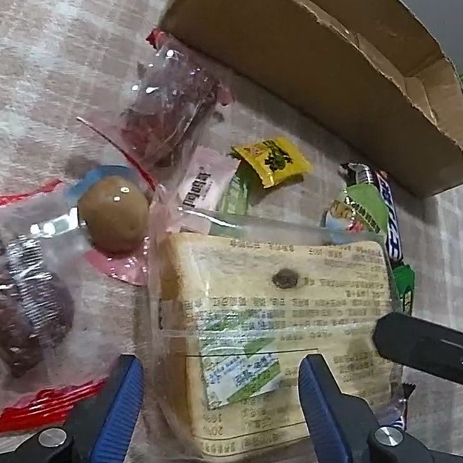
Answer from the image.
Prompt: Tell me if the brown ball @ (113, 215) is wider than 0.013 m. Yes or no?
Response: yes

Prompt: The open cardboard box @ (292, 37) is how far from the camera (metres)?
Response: approx. 0.168 m

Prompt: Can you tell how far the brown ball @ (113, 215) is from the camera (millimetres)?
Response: approx. 135 mm

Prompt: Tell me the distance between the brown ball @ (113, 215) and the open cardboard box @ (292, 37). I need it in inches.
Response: approx. 5.0 in

